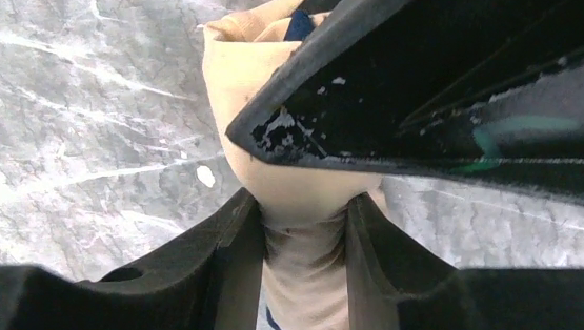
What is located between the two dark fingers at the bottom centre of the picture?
It is a bunched piece of tan cloth.
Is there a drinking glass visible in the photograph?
No, there is no drinking glass visible in the photograph.
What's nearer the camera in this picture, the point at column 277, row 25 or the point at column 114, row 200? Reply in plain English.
Checking the point at column 277, row 25 against the point at column 114, row 200, the one with less depth is the point at column 277, row 25.
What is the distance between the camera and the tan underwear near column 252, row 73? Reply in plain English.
The distance between the lens and the tan underwear near column 252, row 73 is 10.1 cm.
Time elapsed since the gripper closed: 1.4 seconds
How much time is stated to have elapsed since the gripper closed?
1.4 seconds
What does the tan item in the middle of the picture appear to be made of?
It appears to be made of soft fabric.
